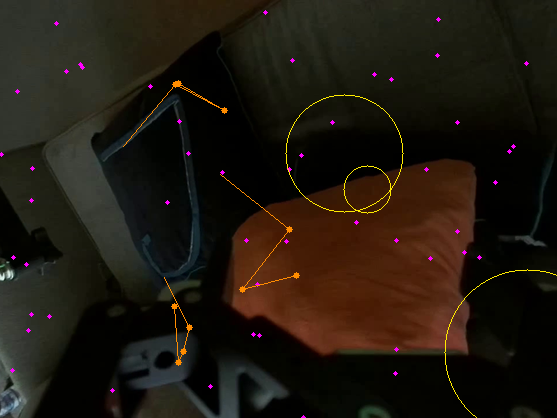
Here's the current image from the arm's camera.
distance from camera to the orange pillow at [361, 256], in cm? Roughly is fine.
48 centimetres.

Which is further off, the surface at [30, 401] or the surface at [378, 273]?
The surface at [30, 401].

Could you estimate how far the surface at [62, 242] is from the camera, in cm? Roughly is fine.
119 centimetres.

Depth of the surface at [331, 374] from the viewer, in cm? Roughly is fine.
8 centimetres.

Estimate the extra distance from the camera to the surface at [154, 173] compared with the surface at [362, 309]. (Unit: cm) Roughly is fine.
37 centimetres.

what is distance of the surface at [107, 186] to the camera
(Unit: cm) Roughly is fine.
110 centimetres.

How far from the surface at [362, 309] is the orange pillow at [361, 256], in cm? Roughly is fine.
6 centimetres.

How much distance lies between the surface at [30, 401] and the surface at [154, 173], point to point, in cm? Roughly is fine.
76 centimetres.

